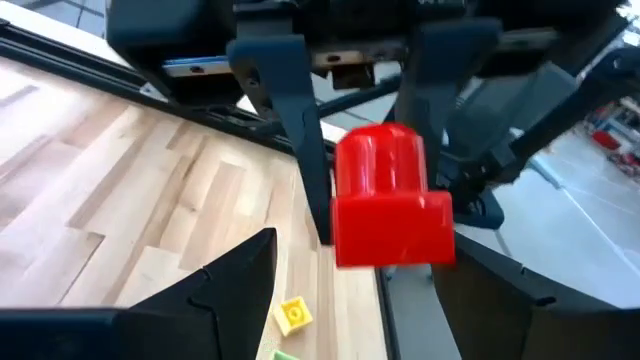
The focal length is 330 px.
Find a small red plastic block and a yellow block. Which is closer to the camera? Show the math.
Small red plastic block: at (392, 216), depth ~ 8.3 cm
Yellow block: at (292, 314), depth ~ 37.5 cm
Comparison: 8.3 < 37.5
Closer to the camera: small red plastic block
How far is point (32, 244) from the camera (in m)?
0.333
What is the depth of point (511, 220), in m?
2.619
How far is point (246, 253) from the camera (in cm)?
8.4
